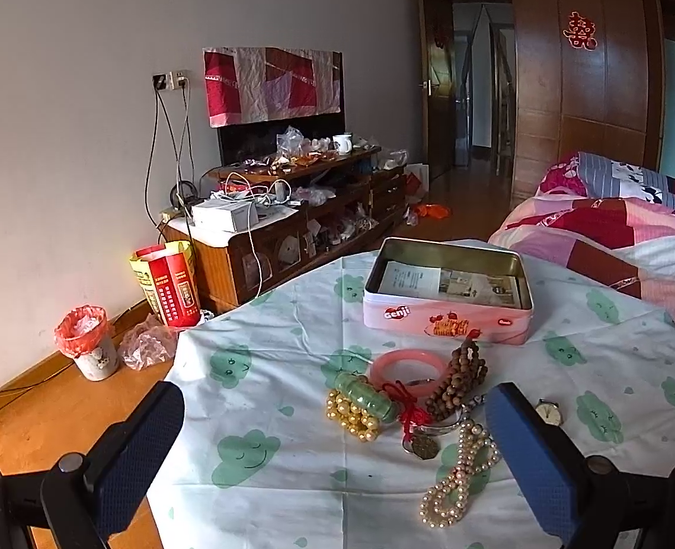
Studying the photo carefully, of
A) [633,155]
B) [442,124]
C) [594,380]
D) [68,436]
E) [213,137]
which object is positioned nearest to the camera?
[594,380]

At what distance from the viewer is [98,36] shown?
978 millimetres

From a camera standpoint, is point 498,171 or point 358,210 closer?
point 358,210

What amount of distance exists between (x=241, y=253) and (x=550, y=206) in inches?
42.42

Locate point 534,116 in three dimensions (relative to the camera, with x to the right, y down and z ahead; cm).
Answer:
(169.5, -136.1, 259.1)

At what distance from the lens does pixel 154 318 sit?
54.72 inches

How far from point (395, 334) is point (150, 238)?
1.384 m

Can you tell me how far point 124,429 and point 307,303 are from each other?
38.9 cm

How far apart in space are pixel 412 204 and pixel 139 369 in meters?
2.084

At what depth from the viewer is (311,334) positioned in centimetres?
40.9

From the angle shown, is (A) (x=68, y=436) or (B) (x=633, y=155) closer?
(A) (x=68, y=436)

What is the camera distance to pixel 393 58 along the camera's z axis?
2.594m

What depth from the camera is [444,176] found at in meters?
3.646

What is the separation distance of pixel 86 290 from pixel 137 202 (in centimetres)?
43.3

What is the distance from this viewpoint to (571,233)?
0.706m

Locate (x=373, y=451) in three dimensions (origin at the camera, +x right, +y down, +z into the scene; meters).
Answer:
(0.030, 0.143, 0.271)

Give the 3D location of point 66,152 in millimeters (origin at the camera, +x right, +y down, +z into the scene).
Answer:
(-1030, -472, 1049)

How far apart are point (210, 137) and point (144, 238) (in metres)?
0.555

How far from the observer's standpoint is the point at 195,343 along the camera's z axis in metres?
0.388

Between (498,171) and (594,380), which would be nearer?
(594,380)

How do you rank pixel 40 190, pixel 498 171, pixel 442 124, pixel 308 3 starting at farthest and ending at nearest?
pixel 498 171, pixel 442 124, pixel 308 3, pixel 40 190

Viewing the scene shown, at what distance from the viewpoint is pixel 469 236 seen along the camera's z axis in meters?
2.208

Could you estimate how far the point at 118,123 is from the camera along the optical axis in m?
1.190
